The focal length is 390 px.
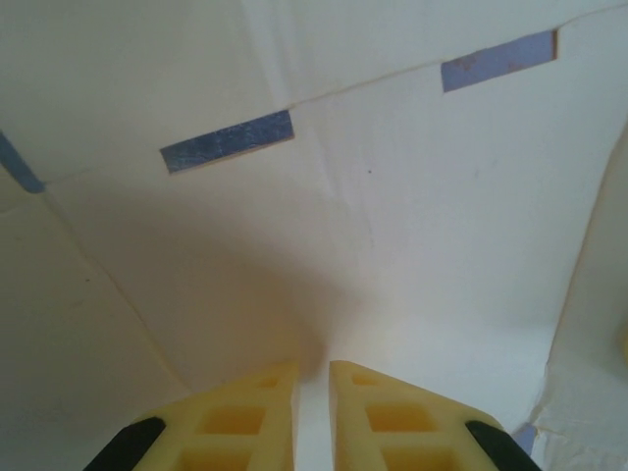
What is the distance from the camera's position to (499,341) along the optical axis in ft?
0.354

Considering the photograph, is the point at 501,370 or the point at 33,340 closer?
the point at 33,340

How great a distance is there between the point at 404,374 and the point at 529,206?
0.177 ft

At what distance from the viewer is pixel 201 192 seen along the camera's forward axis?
76mm

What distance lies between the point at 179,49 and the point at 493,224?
0.073 m

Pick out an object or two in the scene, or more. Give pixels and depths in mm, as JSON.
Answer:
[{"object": "pale panel", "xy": [392, 216], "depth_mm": 82}]

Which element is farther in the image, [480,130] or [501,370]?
[501,370]

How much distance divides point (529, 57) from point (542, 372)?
95 mm

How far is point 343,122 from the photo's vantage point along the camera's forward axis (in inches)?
2.82

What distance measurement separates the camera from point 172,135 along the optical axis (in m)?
0.070

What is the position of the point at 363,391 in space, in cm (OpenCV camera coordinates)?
(1.1, 3.0, 7.4)

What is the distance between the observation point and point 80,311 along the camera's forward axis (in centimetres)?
7.6

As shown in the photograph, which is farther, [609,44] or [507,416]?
[507,416]

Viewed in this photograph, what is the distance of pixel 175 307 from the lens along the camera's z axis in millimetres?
81

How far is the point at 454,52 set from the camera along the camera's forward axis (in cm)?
6.9

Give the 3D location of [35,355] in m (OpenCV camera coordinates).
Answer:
(-0.056, 0.024, 0.078)

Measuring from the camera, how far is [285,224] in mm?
78

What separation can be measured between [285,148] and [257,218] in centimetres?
1.5
